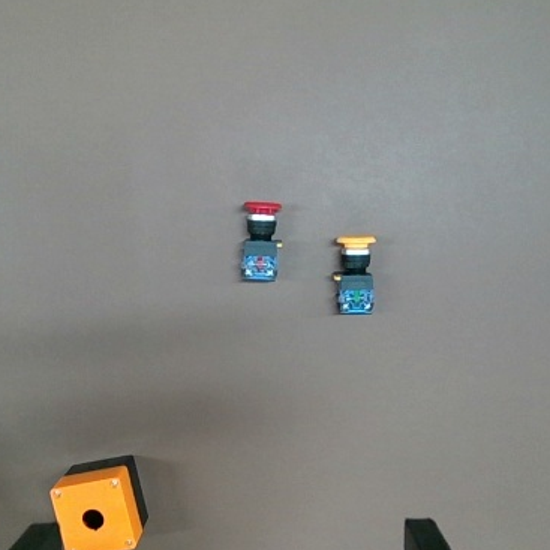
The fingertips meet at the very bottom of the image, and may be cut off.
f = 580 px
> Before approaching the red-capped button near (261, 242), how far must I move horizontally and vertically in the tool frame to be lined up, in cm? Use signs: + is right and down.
0.5, -8.8
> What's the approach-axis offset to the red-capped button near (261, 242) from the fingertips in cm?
41.9
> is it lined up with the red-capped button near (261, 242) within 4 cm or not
No.
